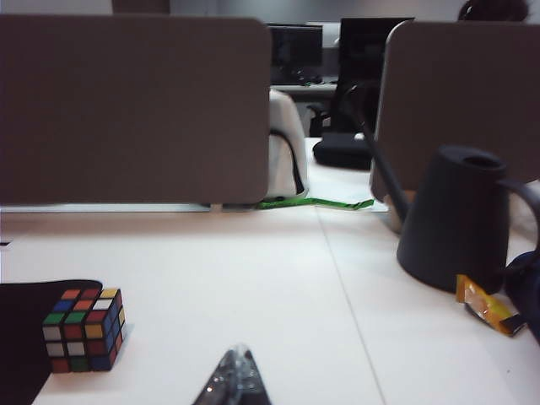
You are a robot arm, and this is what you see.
<question>Ignoring left-right and up-down, how far ahead of the fingers along the tool axis is the cube?</question>
<answer>18.0 cm</answer>
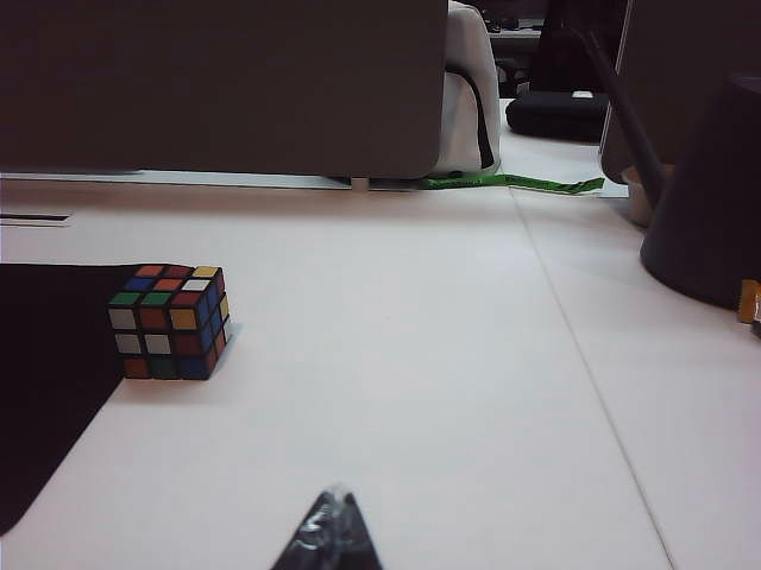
<question>Ignoring left-right and up-down, how far ahead of the fingers along the tool axis is the cube located at (170, 322)?</question>
<answer>21.7 cm</answer>
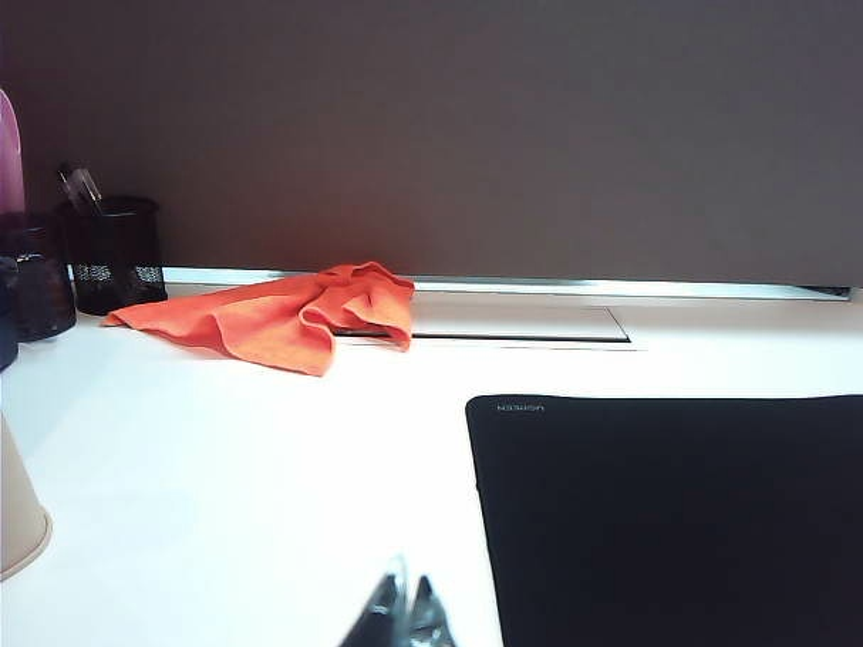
<question>Ignoring left-right and up-down, how far ahead of the fingers along the tool axis is the pale cup located at (17, 504)?</question>
<answer>18.0 cm</answer>
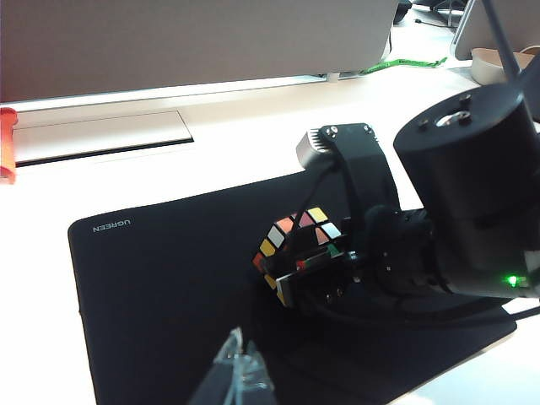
<question>Ignoring left-right and up-down, how far ahead of the fingers along the tool axis is the cube located at (277, 236)?</question>
<answer>20.0 cm</answer>
